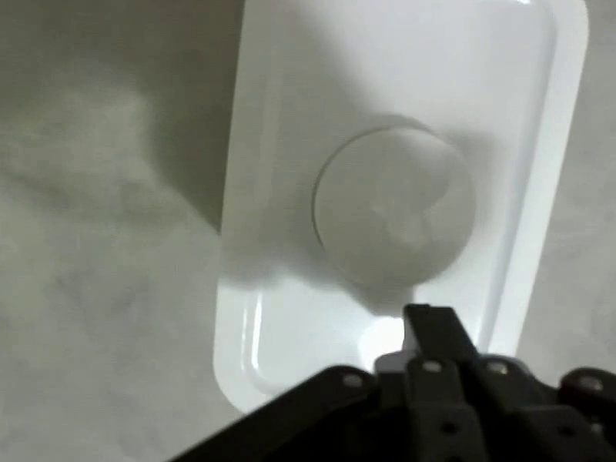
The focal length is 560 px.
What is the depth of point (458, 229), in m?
0.181
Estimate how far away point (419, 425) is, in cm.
9.9
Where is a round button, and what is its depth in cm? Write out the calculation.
Location: (396, 199)
Edges: (313, 207), (474, 207)
Size in pixels = 474 − 313 = 161 px
Real size ≈ 5.1 cm
Distance = focal length × real size / size in pixels = 560 × 5.1 / 161 = 17.7 cm
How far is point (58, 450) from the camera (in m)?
0.380
